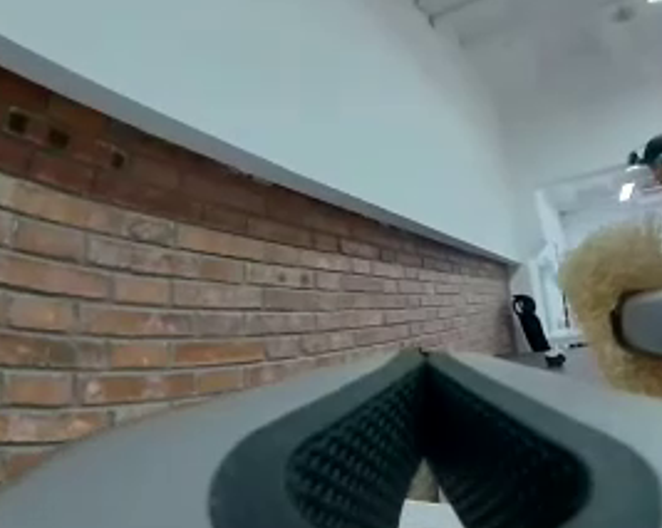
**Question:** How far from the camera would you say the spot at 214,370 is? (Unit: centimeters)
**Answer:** roughly 82.2 centimeters

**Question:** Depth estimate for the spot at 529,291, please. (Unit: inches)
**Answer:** roughly 119.3 inches

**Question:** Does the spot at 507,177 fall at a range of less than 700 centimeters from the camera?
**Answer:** yes

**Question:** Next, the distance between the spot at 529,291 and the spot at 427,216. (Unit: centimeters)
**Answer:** roughly 209.7 centimeters

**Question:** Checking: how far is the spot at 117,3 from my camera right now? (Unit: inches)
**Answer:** roughly 20.9 inches

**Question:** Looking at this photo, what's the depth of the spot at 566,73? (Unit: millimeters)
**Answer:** roughly 2760 millimeters

